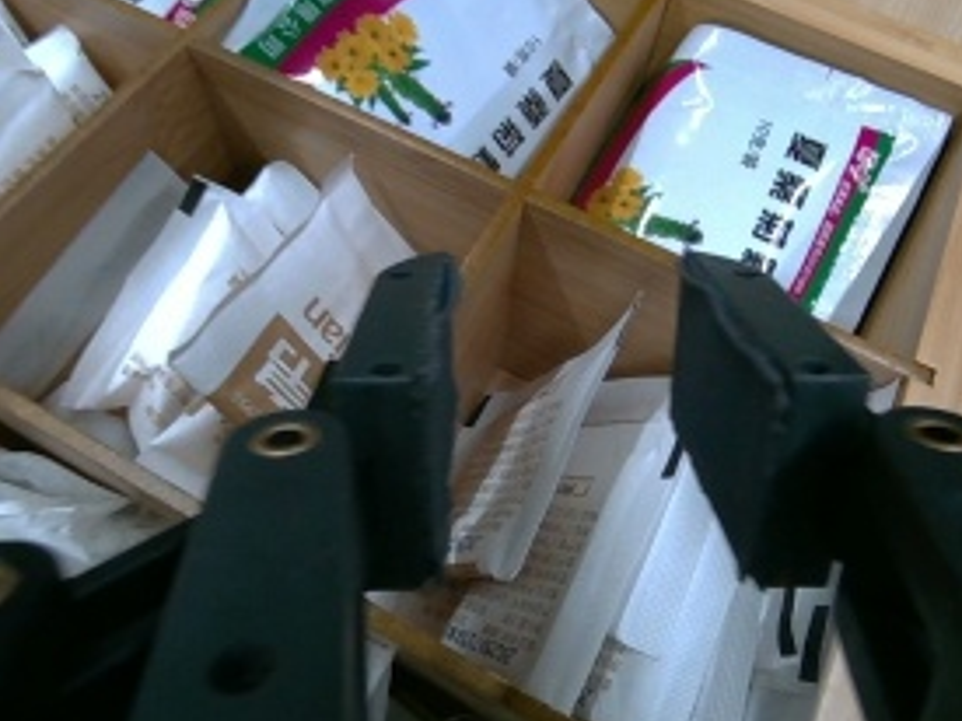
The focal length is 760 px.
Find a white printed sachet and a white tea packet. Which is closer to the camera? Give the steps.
White printed sachet: pixel (764, 162), depth ≈ 15.1 cm
White tea packet: pixel (274, 334), depth ≈ 12.6 cm
Depths: 12.6 < 15.1
Closer to the camera: white tea packet
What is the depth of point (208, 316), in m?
0.118
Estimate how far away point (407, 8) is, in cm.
15.4
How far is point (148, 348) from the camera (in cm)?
12.4
